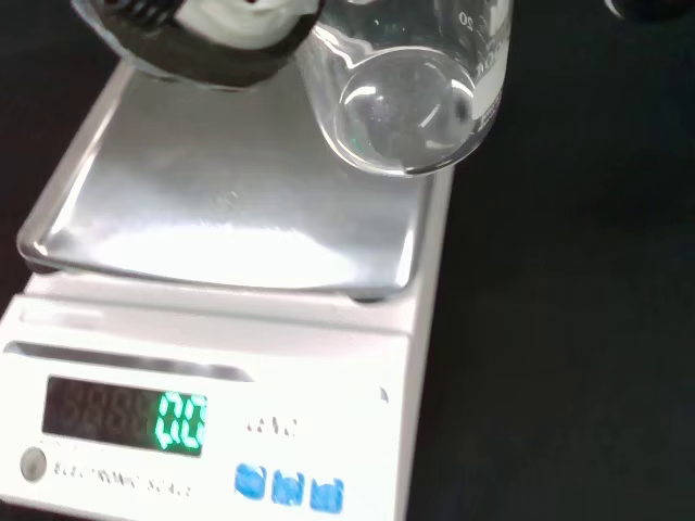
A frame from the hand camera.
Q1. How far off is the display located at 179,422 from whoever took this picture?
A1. 0.280m

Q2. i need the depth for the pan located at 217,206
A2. 0.307m

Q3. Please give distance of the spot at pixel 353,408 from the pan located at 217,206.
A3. 0.113m

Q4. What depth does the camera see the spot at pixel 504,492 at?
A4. 0.279m

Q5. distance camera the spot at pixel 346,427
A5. 0.263m

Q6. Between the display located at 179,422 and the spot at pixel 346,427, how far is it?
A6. 0.072m

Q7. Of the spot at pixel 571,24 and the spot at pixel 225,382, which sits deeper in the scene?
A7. the spot at pixel 571,24

